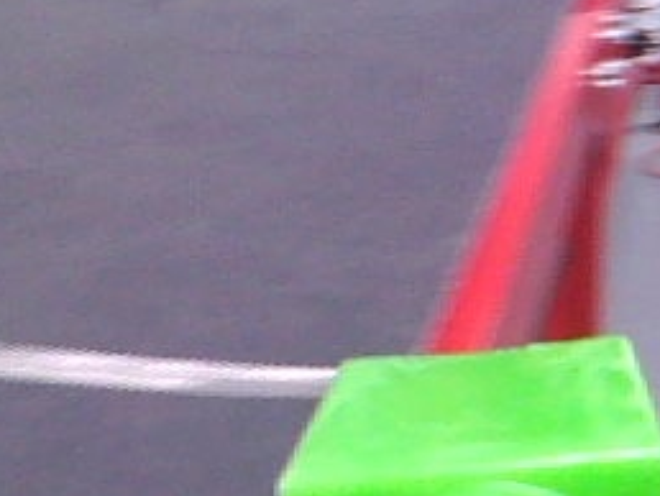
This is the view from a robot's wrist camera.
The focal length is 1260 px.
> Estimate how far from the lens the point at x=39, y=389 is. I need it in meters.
Close to 0.711 m.
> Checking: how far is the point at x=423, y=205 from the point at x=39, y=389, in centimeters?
Straight line: 27.4 cm.
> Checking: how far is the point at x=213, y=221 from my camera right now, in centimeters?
Approximately 85.6 cm.
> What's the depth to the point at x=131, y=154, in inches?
It's 36.7 in away.
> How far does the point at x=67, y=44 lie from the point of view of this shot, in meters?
Somewhere near 1.039 m.
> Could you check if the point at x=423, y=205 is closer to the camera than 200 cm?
Yes
